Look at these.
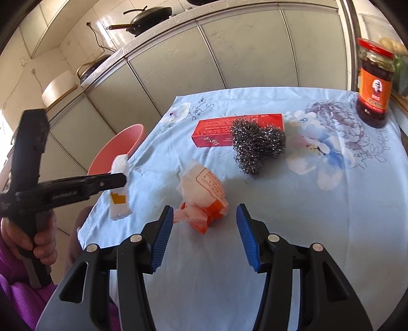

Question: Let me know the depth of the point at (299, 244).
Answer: Approximately 0.112 meters

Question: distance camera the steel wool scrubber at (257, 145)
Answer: Approximately 0.165 meters

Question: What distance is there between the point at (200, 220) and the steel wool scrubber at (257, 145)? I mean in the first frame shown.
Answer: Approximately 0.100 meters

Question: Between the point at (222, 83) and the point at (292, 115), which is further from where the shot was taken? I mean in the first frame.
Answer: The point at (222, 83)

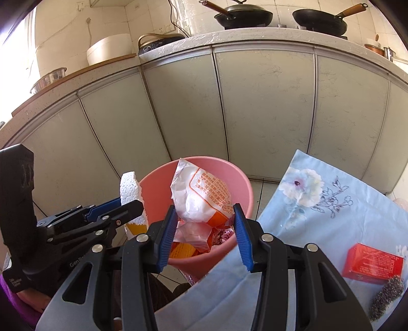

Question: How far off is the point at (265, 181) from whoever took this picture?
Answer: Approximately 0.830 meters

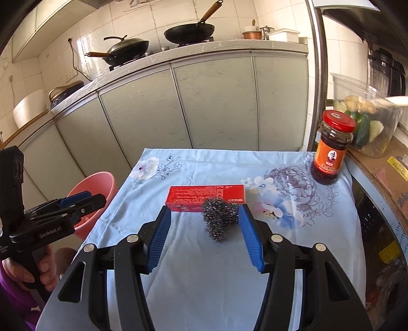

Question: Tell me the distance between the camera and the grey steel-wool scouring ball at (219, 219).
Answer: Approximately 0.210 meters

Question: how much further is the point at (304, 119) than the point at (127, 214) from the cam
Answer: Approximately 0.569 meters

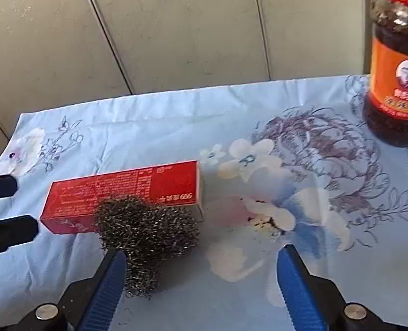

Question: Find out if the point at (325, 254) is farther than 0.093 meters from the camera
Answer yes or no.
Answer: Yes

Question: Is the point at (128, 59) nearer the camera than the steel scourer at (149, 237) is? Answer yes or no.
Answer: No

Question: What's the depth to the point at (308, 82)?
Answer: Approximately 0.285 meters

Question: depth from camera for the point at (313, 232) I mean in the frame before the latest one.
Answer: Approximately 0.189 meters

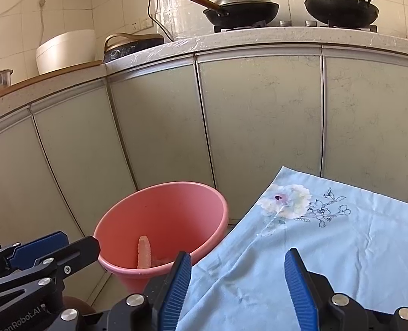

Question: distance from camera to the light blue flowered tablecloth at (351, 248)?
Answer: Approximately 0.234 meters

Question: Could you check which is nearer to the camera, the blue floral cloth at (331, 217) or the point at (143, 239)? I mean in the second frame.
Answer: The point at (143, 239)

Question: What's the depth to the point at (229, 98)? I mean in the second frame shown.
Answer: Approximately 0.606 meters

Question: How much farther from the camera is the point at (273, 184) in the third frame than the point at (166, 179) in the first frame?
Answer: 0.046 meters

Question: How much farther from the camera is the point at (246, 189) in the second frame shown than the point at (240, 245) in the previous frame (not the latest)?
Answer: 0.042 meters

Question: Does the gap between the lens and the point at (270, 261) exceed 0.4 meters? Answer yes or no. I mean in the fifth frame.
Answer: No

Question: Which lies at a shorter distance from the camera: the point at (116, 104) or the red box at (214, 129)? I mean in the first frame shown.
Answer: The red box at (214, 129)

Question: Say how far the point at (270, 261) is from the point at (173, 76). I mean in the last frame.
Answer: Approximately 0.692 meters

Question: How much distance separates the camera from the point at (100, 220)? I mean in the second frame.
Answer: Approximately 0.112 meters

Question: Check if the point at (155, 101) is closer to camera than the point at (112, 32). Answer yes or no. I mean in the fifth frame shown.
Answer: Yes

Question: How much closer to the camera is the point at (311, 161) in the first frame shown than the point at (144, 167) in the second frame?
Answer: 0.619 meters

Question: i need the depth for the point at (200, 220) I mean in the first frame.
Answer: Approximately 0.141 meters

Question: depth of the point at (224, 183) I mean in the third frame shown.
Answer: Approximately 0.309 meters

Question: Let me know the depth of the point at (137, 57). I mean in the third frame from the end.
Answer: Approximately 0.707 meters

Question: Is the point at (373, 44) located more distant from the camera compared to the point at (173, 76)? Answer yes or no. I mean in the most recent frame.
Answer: No

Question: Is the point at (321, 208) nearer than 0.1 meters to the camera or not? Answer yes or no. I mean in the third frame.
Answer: No

